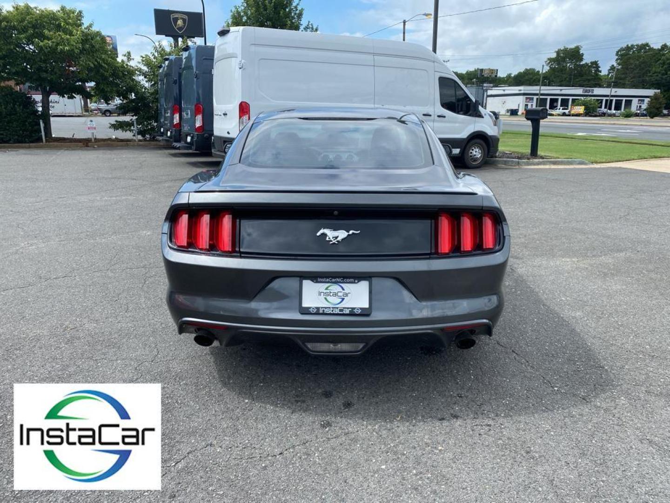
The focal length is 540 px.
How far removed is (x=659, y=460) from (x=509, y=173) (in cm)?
1095

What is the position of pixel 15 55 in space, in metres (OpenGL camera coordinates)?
(-10.23, 6.28, -17.19)

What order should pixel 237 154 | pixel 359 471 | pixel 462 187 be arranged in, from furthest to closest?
pixel 237 154 > pixel 462 187 > pixel 359 471

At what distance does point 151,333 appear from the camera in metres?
3.79

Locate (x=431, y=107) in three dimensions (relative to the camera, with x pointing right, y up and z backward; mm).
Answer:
(2315, 3441, -12867)

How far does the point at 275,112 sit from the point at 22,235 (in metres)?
4.02

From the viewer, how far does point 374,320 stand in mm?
2740

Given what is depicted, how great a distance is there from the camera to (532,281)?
16.6 ft

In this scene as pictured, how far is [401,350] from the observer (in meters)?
3.60

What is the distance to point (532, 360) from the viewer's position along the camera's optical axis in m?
3.45

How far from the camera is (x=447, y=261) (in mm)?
2824

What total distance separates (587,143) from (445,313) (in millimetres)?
21353

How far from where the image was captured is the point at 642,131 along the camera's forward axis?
3450 cm

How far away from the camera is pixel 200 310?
2.86 m

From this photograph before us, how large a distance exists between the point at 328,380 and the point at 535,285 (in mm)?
2589

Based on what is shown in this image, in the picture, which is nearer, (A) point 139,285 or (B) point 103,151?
(A) point 139,285

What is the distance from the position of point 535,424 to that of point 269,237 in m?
1.68

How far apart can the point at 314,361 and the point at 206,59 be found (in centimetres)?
1245

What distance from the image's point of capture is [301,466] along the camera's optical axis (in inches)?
96.0

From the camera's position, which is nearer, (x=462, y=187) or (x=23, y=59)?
(x=462, y=187)

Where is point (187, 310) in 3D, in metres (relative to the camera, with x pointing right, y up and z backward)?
(-0.79, -0.32, -2.89)

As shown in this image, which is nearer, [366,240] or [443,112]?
[366,240]

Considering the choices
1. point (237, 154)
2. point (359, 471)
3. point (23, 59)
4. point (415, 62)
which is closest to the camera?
point (359, 471)
